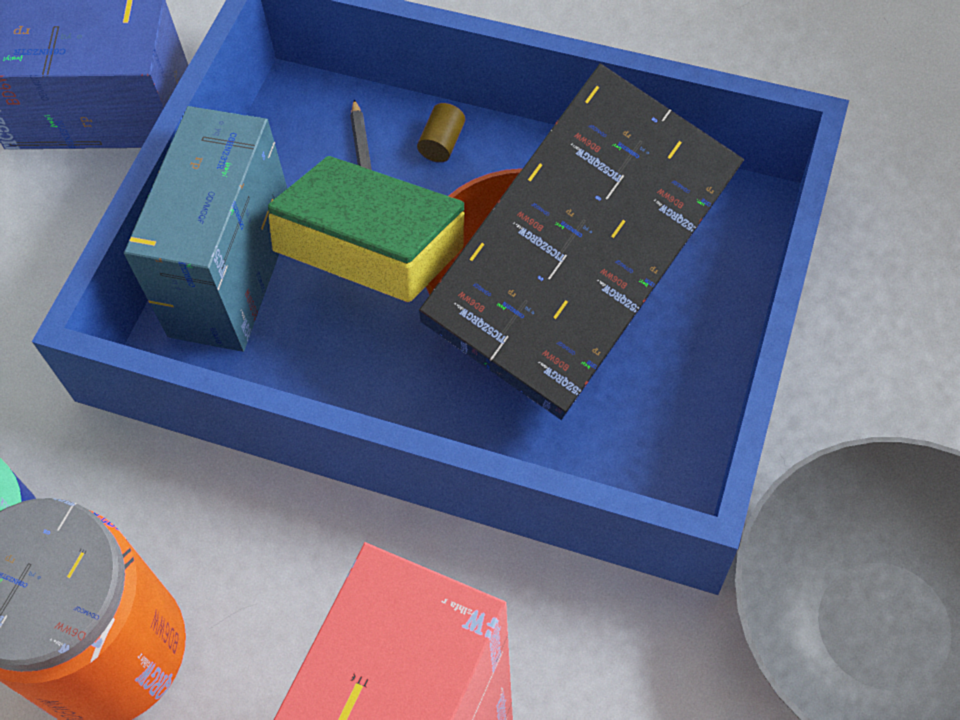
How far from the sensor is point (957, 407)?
2.437ft

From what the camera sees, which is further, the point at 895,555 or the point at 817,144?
the point at 817,144

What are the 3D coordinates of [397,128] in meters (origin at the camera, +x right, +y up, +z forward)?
(-0.056, 0.157, 0.854)

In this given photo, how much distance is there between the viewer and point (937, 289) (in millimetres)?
782

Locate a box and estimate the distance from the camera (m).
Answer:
(210, 229), 0.702 m

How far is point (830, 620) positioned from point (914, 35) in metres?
0.43

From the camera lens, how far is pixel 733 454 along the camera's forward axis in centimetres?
66.1

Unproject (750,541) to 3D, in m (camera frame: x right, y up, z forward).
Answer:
(0.141, -0.095, 0.656)

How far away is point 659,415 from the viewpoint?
74.4cm

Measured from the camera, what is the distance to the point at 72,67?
2.610 ft

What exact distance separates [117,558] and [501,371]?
0.23m

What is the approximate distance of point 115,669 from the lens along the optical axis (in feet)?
1.99

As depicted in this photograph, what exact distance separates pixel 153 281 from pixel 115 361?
2.16 inches

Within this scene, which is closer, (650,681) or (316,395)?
(650,681)

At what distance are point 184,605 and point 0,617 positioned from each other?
5.51 inches

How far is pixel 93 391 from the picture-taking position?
0.74 metres

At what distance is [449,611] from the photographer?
48.0 cm

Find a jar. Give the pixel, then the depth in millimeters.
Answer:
(82, 615), 574 millimeters

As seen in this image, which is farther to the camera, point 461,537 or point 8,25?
point 8,25
